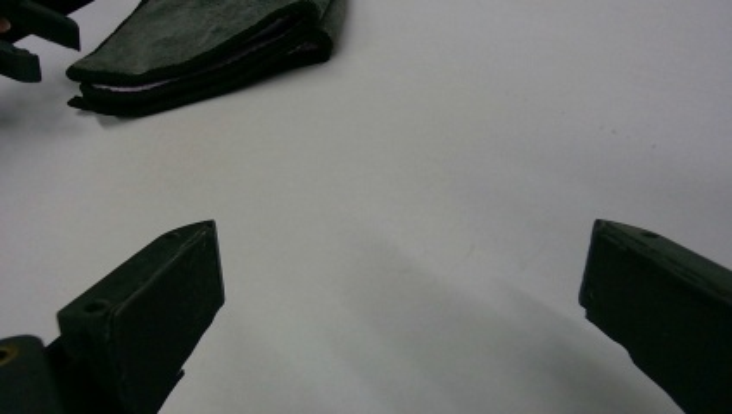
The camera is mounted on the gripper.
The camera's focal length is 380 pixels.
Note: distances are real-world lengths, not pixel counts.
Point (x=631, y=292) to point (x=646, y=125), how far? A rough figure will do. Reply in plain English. I get 4 inches.
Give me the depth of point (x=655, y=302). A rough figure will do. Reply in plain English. 3 inches, roughly.
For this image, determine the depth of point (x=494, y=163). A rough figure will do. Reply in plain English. Roughly 6 inches from the viewpoint.
